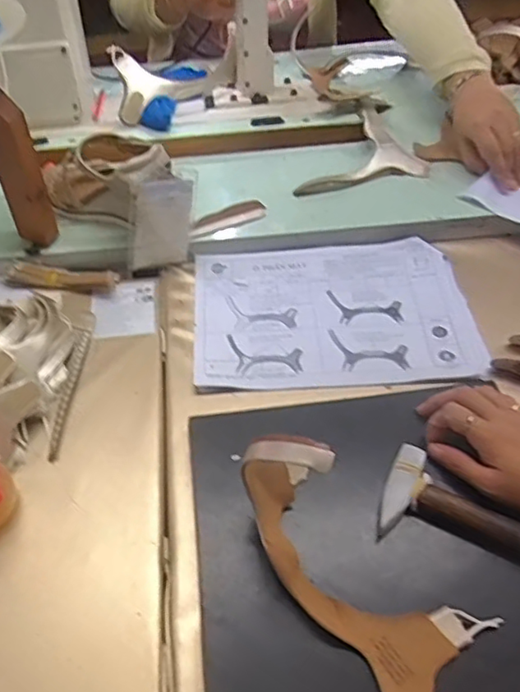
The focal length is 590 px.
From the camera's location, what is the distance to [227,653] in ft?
1.40

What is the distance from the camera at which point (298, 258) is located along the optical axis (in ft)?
2.39

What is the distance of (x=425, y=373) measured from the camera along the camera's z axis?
2.034 feet

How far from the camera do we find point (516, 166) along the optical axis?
76.7 cm

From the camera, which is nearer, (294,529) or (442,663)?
(442,663)

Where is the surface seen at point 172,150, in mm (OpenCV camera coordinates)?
(-129, -281, 856)

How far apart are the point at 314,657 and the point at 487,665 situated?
0.399 ft

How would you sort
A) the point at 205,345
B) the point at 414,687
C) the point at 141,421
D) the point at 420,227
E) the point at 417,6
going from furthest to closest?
the point at 417,6
the point at 420,227
the point at 205,345
the point at 141,421
the point at 414,687

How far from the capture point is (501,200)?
30.12 inches

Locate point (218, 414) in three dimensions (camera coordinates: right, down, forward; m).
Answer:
(-0.041, 0.067, 0.560)

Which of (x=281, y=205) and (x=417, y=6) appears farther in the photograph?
(x=417, y=6)

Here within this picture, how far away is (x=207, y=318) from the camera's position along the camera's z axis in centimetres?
67.3

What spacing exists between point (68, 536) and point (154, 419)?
0.14m

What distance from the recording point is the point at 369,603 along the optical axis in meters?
0.45

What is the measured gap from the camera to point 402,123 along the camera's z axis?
2.934ft

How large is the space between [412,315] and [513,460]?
22.7cm

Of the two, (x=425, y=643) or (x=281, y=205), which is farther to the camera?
(x=281, y=205)

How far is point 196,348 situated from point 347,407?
181 millimetres

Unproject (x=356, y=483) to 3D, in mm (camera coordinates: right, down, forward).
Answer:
(82, 119, 507)

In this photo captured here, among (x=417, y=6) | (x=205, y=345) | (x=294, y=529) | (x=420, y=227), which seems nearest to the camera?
(x=294, y=529)

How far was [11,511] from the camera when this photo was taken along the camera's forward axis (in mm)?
502

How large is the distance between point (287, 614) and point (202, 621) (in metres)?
0.07

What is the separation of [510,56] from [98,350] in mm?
774
